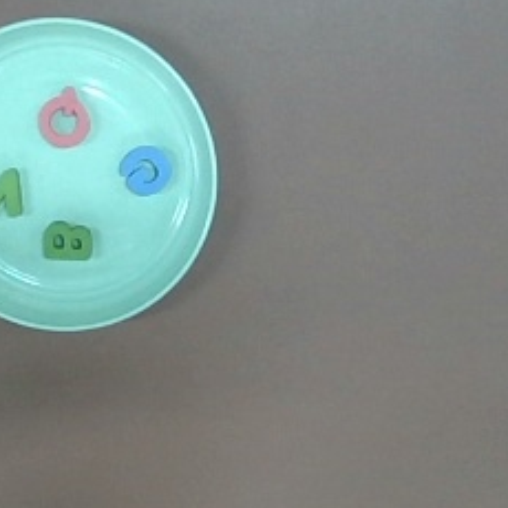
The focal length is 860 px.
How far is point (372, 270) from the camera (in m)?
0.578
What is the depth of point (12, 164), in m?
0.559
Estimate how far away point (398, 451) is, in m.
0.612
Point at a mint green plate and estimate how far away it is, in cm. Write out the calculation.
Pixel: (62, 162)
Endpoints: (60, 18), (60, 330)
Apparent size = 330 - 18 = 312 px
Physical size ≈ 19.8 cm
Distance = focal length · physical size / apparent size = 860 · 19.8 / 312 = 54.6 cm
